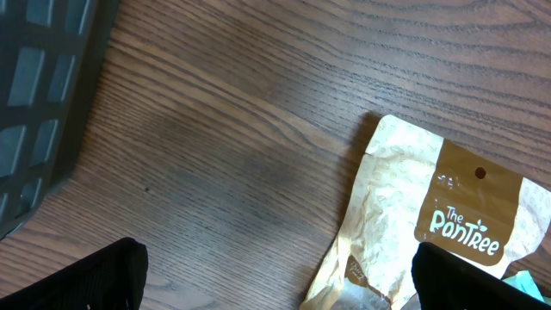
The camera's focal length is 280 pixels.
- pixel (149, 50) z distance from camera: 19.2 centimetres.
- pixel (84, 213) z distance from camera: 21.9 centimetres.
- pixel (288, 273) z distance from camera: 22.3 centimetres.
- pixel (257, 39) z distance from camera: 18.9 centimetres.
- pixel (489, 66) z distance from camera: 18.7 centimetres.
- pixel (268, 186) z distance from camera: 20.9 centimetres.
